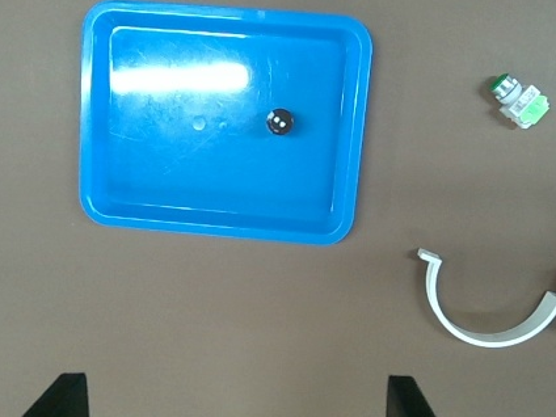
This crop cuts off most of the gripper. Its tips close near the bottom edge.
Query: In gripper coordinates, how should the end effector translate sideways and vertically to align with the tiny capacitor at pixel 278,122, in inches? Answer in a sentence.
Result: It's 0.8 inches to the right and 5.0 inches up in the gripper's frame.
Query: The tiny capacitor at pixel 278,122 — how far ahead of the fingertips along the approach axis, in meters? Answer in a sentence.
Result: Depth-wise, along the approach, the tiny capacitor at pixel 278,122 lies in front of the fingers by 0.425 meters.
